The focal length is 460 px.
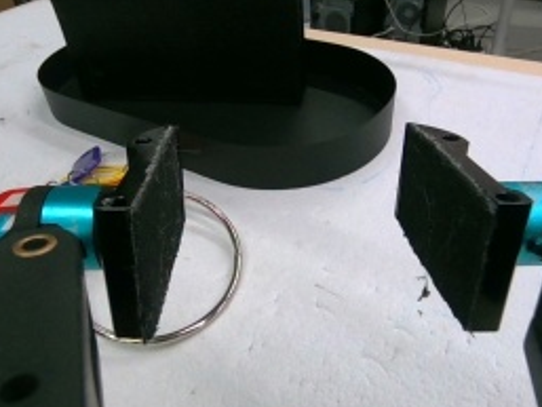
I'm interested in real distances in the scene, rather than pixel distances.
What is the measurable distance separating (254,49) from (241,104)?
0.150 ft

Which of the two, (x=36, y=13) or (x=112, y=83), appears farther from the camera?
(x=36, y=13)

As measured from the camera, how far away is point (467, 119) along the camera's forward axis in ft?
1.033

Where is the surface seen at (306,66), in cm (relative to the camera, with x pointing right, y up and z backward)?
(2.9, 11.3, -37.6)

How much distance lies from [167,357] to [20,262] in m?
0.135

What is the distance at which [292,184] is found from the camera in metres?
0.266

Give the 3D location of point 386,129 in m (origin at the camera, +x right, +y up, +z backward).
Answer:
(0.072, 0.046, -0.288)

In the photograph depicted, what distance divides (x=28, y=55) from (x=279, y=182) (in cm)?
36.7

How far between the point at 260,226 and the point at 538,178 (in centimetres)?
16.1

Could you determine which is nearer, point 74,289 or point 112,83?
point 74,289

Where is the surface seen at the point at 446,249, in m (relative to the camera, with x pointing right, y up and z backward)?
(0.034, -0.009, -0.092)

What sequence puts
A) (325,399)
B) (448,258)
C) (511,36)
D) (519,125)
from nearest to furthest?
(448,258) → (325,399) → (519,125) → (511,36)

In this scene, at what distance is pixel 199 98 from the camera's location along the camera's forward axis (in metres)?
0.357

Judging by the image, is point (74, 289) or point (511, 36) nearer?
point (74, 289)

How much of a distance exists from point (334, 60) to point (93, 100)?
0.660 ft

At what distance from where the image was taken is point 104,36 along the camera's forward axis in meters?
0.338

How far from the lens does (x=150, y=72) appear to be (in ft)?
1.149

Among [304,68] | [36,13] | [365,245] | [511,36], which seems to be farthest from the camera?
[511,36]

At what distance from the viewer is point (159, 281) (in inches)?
3.56

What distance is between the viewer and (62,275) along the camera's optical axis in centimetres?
6.5

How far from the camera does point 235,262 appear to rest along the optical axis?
0.226 m

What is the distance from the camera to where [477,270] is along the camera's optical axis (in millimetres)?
81

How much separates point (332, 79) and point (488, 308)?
30.6cm
